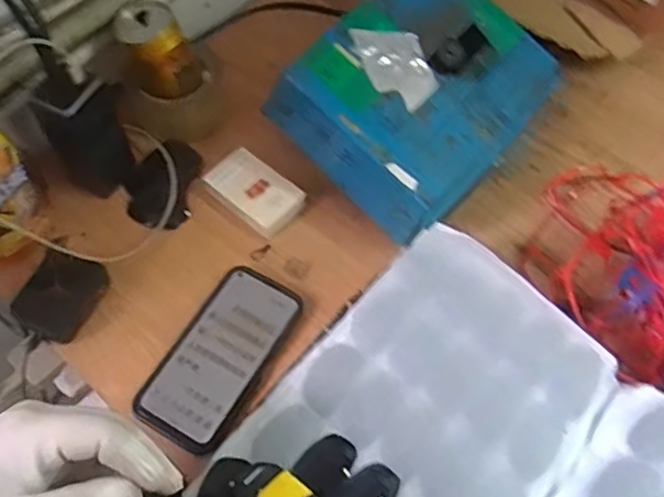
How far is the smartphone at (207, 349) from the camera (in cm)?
58.2
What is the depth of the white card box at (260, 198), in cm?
65.9
